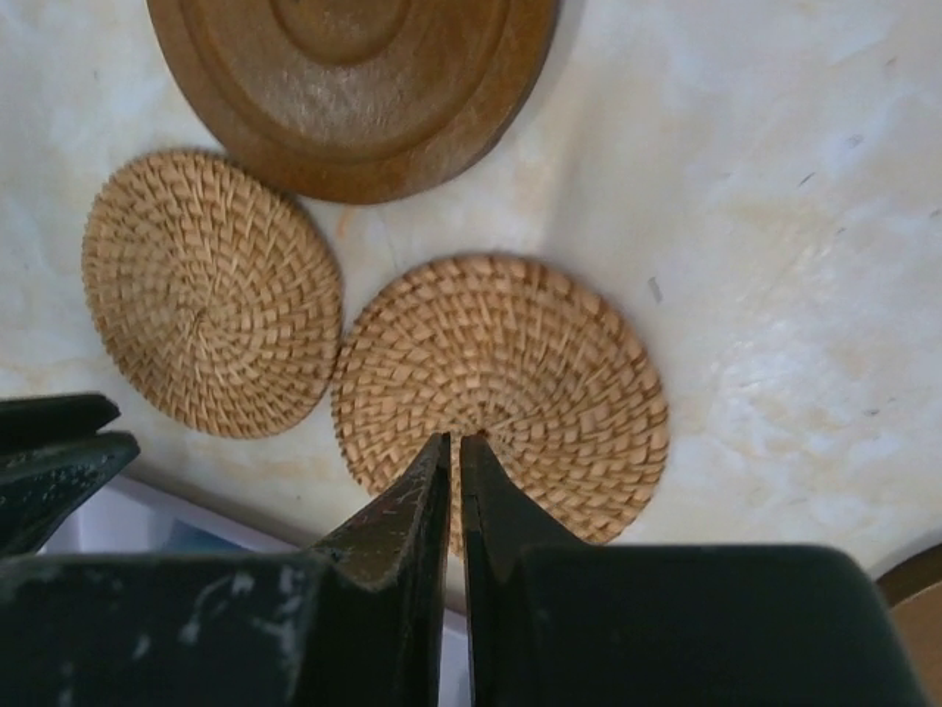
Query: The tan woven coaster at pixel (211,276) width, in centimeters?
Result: 9.6cm or so.
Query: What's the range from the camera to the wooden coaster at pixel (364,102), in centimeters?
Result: The camera is 15.0cm from the wooden coaster at pixel (364,102).
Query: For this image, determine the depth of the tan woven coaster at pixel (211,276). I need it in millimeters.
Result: The tan woven coaster at pixel (211,276) sits about 185mm away.
